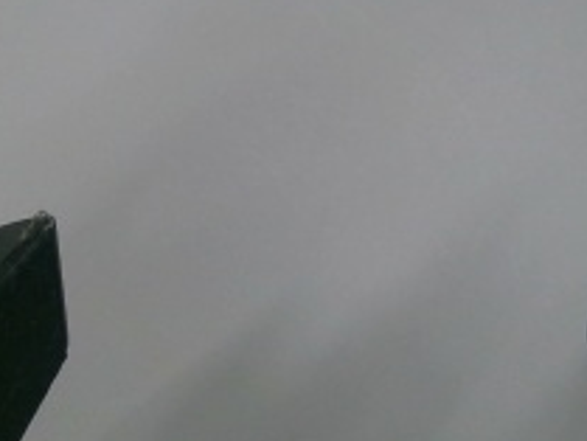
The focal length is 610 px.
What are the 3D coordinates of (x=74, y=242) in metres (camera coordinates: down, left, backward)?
(0.006, 0.057, -0.155)

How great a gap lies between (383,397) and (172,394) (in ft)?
0.150

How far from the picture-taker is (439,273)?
140 millimetres

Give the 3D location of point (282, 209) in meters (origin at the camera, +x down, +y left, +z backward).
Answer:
(-0.003, 0.003, -0.152)

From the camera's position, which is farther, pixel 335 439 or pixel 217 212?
pixel 217 212

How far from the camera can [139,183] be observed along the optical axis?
16.1cm

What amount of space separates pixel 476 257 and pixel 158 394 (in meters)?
0.078

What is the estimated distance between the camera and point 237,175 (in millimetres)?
159

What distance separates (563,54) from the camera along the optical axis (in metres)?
0.164

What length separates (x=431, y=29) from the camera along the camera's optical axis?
0.569ft

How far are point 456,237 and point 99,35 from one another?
12.7 centimetres

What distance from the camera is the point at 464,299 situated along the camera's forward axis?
0.137m

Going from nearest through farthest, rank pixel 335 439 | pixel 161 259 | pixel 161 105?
pixel 335 439, pixel 161 259, pixel 161 105

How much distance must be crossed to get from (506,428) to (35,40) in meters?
0.175

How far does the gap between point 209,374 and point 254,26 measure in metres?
0.104

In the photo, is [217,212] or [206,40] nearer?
[217,212]

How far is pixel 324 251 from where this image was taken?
146 mm

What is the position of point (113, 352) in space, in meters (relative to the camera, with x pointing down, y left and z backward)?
(0.031, 0.042, -0.140)

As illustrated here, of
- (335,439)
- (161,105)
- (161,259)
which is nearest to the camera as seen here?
(335,439)

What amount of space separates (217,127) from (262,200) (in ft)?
0.090

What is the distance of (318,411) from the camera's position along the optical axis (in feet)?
0.423

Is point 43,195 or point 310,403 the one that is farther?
point 43,195

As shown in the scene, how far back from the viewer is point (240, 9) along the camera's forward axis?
187 millimetres
